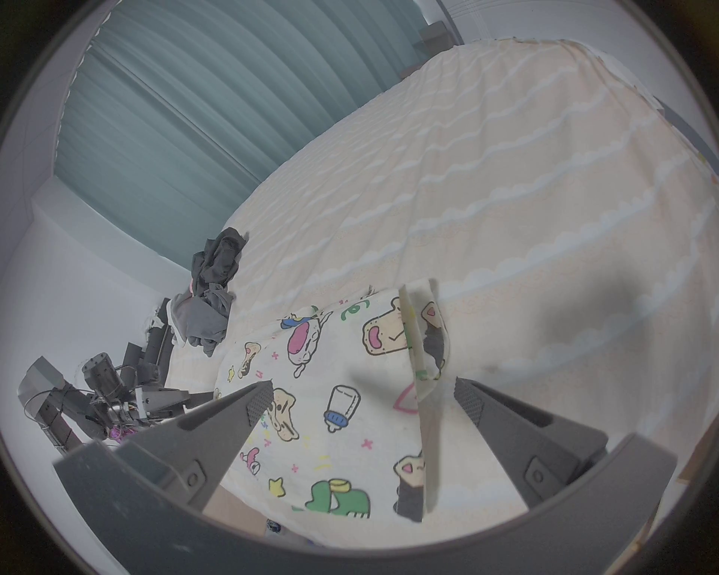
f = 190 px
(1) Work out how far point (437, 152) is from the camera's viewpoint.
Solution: The distance between the lens and point (437, 152) is 0.244 m.
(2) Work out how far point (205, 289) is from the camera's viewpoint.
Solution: The distance between the lens and point (205, 289) is 0.492 m.
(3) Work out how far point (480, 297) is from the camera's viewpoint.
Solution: The distance between the lens and point (480, 297) is 0.140 m.
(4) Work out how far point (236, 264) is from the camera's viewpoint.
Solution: The distance between the lens and point (236, 264) is 0.541 m.
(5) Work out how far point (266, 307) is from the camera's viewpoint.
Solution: The distance between the lens and point (266, 307) is 0.316 m.
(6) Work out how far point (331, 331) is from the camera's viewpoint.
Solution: The distance between the lens and point (331, 331) is 0.139 m.
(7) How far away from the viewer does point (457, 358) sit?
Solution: In this image, the depth of point (457, 358) is roughly 0.130 m.
